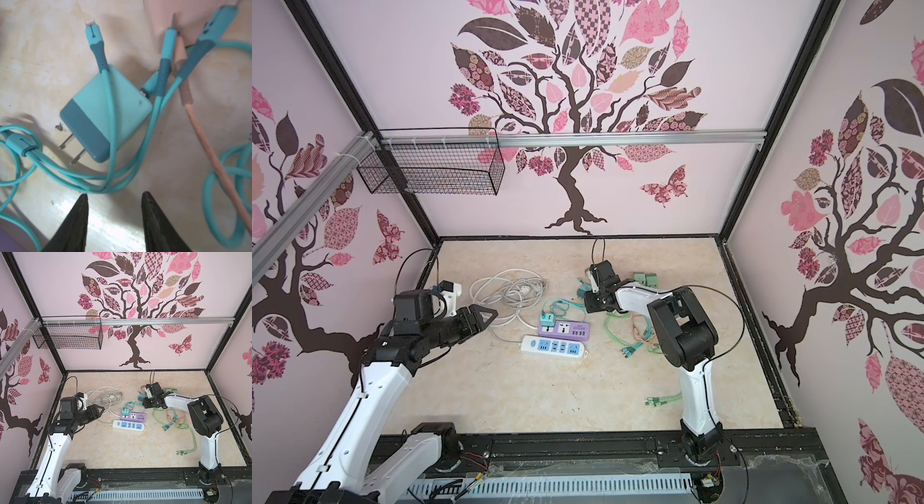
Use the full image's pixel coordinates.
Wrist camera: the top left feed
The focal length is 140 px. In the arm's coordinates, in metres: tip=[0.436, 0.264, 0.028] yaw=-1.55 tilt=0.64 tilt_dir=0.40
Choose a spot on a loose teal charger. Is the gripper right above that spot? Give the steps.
Loose teal charger: pixel (93, 106)
Spot straight below the gripper: (117, 193)
Error right in the picture ≈ -0.007 m
Error up in the picture ≈ 0.056 m
Picture right, in the arm's axes = (cos(yaw), sin(yaw)) = (cos(-1.55), sin(-1.55)) = (0.021, -1.000)
Picture up, in the arm's axes = (-sin(yaw), cos(yaw)) = (1.000, 0.021)
Move = error right × picture right + error up × picture up = -0.007 × (0.021, -1.000) + 0.056 × (1.000, 0.021) = (0.056, 0.008) m
Goal = tip + move = (0.436, 0.264) + (0.056, 0.008) = (0.492, 0.272) m
Length of the move = √(0.056² + 0.008²) = 0.057 m
Lined up (within 0.02 m)? 0.057 ≥ 0.02, so no
